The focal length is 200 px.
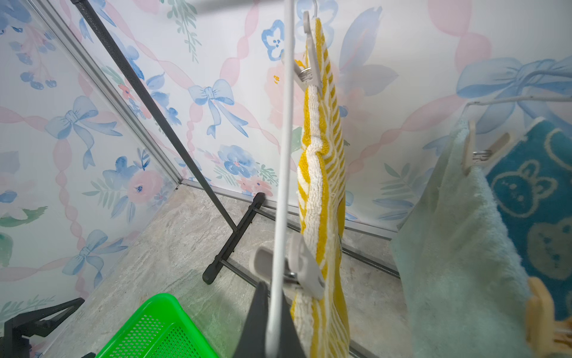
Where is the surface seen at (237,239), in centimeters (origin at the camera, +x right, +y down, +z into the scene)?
(-11.7, 18.0, 64.1)

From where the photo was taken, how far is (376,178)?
1.576ft

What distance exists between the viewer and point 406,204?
0.49 m

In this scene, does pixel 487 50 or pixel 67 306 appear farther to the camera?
pixel 67 306

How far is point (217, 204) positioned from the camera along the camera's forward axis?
54.2 centimetres

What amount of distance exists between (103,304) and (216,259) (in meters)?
0.38

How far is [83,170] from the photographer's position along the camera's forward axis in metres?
0.64

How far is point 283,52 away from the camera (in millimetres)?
371

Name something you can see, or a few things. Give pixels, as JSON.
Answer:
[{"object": "blue bunny towel", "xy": [532, 185]}, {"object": "yellow striped towel", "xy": [322, 173]}, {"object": "blurred tan clothespin", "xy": [541, 309]}, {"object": "white hanger", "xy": [283, 155]}, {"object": "pale teal towel", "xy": [458, 231]}]

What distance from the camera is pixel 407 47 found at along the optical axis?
0.29 meters

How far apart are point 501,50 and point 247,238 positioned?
63.7 cm

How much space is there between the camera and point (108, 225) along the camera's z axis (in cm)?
72.6

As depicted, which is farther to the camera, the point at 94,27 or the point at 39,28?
the point at 39,28

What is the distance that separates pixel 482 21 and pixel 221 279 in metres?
0.69

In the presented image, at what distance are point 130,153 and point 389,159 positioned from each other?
85.1cm

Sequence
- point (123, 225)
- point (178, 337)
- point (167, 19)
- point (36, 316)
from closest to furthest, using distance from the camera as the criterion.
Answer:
point (36, 316), point (167, 19), point (178, 337), point (123, 225)

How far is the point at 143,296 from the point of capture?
1.971 ft

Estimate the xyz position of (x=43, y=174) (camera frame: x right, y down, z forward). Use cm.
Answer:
(-64.1, -1.4, 55.6)
